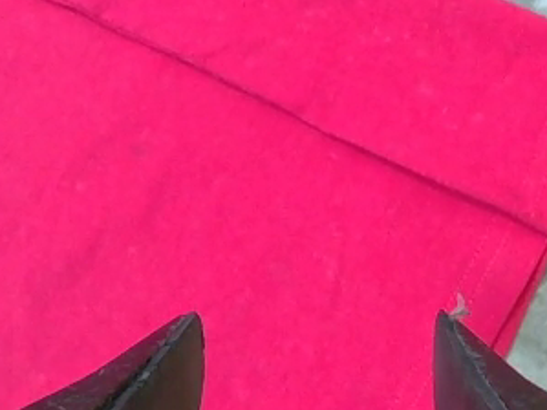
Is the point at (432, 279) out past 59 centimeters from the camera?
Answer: no
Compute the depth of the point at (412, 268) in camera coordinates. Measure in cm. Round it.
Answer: 26 centimeters
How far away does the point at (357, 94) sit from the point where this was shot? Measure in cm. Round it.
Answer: 27 centimeters
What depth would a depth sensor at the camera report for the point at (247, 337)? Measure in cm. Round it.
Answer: 27 centimeters
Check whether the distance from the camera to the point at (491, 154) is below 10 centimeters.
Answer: no
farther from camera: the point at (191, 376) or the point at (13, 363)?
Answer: the point at (13, 363)
